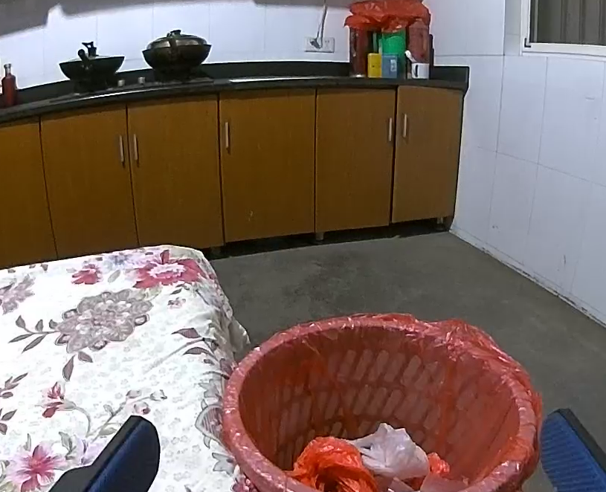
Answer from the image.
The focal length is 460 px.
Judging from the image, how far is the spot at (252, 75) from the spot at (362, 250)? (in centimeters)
109

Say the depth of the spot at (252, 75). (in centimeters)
231

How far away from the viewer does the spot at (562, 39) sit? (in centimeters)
162

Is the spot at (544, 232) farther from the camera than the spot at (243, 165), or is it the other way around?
spot at (243, 165)

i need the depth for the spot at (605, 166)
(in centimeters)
132

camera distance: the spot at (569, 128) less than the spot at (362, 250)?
Yes.

